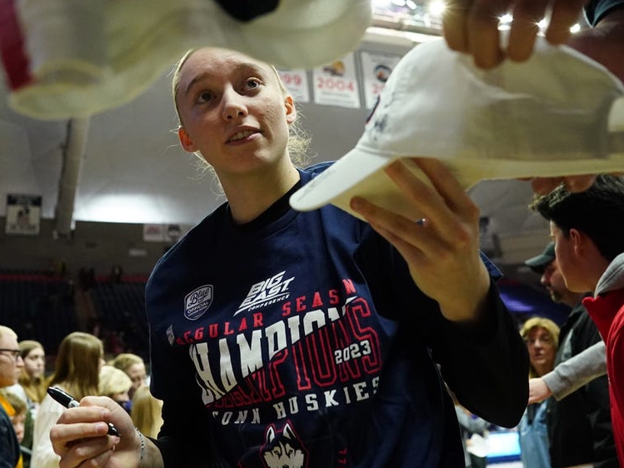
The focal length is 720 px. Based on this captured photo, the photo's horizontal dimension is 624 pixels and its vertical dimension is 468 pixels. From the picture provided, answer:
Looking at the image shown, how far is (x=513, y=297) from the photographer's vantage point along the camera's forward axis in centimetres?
1533

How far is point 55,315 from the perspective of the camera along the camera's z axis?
13288 mm

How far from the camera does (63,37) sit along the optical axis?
33 cm

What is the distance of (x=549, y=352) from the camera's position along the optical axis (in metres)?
3.62

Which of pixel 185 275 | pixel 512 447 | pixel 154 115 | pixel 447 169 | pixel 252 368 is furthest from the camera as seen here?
pixel 154 115

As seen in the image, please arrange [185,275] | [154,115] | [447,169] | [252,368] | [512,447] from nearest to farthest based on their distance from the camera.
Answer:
[447,169]
[252,368]
[185,275]
[512,447]
[154,115]

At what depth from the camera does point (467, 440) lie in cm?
632

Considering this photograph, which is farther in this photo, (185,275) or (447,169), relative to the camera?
(185,275)

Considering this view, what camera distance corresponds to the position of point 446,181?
0.55 metres

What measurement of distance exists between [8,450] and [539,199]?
2417 millimetres

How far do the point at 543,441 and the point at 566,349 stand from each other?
0.65m

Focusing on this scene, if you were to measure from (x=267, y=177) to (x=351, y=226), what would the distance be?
0.16m

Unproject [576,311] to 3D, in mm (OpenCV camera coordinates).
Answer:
(988, 287, 2641)

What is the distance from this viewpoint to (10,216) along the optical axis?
13.1 m

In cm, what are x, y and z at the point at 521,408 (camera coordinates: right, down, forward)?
(25, 21, 85)

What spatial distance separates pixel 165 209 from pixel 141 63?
1345cm

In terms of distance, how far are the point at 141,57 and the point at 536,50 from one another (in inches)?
9.3

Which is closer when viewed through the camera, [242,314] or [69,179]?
[242,314]

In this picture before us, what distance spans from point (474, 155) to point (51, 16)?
0.24 meters

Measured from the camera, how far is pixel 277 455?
0.93m

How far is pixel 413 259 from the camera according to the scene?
610mm

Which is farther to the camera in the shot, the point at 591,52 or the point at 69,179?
the point at 69,179

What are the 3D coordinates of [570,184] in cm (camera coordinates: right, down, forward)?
(20, -4, 55)
